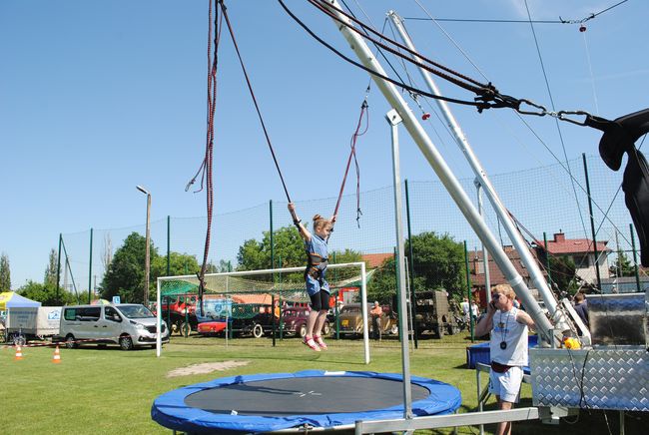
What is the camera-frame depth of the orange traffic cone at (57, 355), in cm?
969.5
